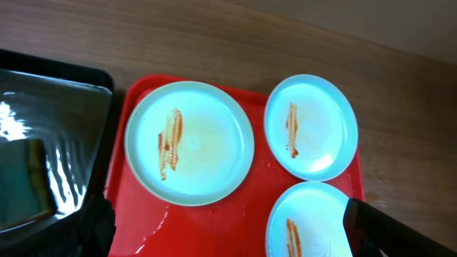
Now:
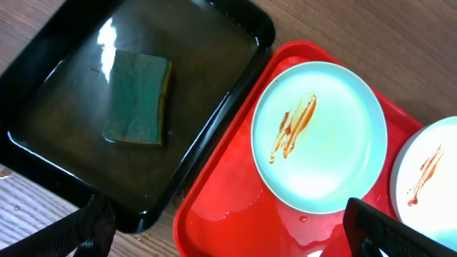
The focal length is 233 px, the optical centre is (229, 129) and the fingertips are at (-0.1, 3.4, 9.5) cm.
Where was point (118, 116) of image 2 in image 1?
out of view
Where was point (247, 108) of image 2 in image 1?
[120, 145]
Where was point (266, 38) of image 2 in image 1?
[110, 85]
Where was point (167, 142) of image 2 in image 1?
[56, 206]
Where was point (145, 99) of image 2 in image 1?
[13, 180]
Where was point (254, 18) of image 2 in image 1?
[93, 75]
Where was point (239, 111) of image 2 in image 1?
[113, 151]
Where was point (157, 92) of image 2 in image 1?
[23, 169]
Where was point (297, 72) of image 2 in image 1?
[154, 99]
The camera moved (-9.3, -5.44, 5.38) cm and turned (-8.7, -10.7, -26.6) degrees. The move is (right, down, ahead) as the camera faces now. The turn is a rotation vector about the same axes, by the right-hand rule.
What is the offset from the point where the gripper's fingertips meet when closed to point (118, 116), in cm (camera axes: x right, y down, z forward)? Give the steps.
Same point in image 1: out of view, so can't triangulate
Estimated depth ≈ 23.3 cm
Right of the camera = (x - centre x) · depth / focal length = (118 - 229) · 23.3 / 233 = -11.1 cm
Down from the camera = (y - centre y) · depth / focal length = (116 - 129) · 23.3 / 233 = -1.3 cm
Offset = (right, down, depth) - fingertips = (-11.1, -1.3, 23.3) - (-0.1, 3.4, 9.5) = (-11.0, -4.7, 13.8) cm
Is that point where the fingertips would close? no
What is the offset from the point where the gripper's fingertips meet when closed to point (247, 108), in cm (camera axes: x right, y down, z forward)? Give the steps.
Same point in image 1: (120, 145)
Lens distortion: small
Corrected for the turn = (120, 145) rotated by (8.7, 10.7, 26.6) degrees = (179, 72)
Disparity in x = 179 - 247 = -68 px
Pixels from centre = 179 - 229 = -50 px
Depth = (focal length · move right - pixels from centre · move ahead) / disparity = (233 · (-9.3) - (-50) · 5.38) / (-68) = (-2166.9 - (-269)) / (-68) = -1897.9 / (-68) = 27.9 cm
Right of the camera = (x - centre x) · depth / focal length = (247 - 229) · 27.9 / 233 = 2.2 cm
Down from the camera = (y - centre y) · depth / focal length = (108 - 129) · 27.9 / 233 = -2.5 cm
Offset = (right, down, depth) - fingertips = (2.2, -2.5, 27.9) - (-0.1, 3.4, 9.5) = (2.3, -5.9, 18.4) cm
Is that point where the fingertips would close? no
